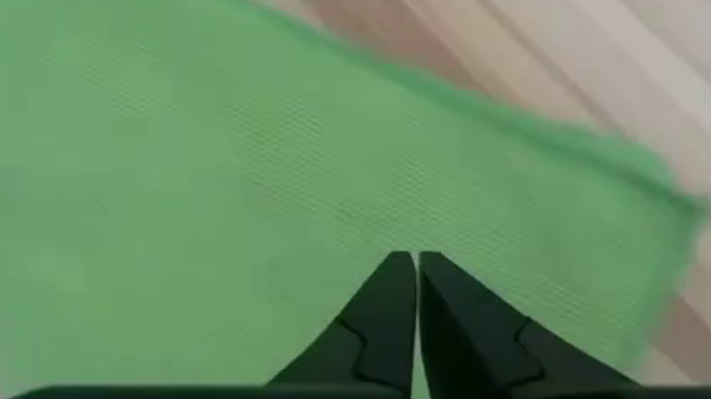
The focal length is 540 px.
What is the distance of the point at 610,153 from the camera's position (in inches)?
6.78

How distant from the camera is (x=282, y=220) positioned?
17.4cm

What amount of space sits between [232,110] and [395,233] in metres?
0.069

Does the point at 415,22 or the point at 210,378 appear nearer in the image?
the point at 210,378

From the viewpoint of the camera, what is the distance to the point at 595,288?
164mm

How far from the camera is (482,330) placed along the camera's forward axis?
72 millimetres

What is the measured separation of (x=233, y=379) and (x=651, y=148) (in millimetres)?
151

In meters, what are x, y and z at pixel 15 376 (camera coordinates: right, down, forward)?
(-0.103, 0.054, 0.168)

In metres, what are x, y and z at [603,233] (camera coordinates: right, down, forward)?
(0.078, 0.011, 0.167)

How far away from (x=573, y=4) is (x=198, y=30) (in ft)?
0.434

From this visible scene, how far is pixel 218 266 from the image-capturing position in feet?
0.564

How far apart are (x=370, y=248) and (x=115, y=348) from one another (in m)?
0.083

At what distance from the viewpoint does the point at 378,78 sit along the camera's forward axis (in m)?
0.182

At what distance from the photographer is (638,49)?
0.588 ft

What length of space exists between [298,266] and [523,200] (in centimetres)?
7.4

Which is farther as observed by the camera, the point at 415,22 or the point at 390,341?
the point at 415,22

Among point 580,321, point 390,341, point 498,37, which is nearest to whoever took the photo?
point 390,341

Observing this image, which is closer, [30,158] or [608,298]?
[608,298]

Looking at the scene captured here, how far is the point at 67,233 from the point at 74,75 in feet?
0.183

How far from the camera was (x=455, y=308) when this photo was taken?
0.261 feet

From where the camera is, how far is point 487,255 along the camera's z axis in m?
0.168

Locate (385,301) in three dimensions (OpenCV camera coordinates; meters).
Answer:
(0.005, 0.015, 0.082)

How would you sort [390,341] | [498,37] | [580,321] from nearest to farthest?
[390,341]
[580,321]
[498,37]
